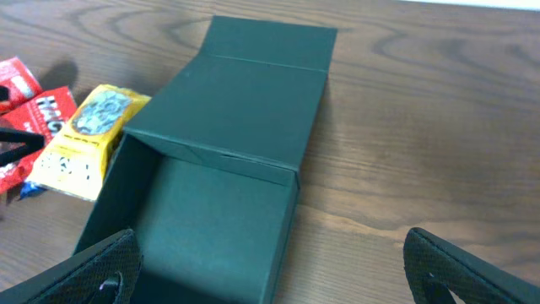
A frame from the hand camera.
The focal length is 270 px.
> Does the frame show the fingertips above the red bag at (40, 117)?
nope
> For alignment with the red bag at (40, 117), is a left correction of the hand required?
yep
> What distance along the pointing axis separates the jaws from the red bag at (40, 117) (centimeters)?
approx. 28.1 cm
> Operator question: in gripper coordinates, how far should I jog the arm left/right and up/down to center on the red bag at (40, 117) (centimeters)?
left: 31.2 cm, down: 4.2 cm
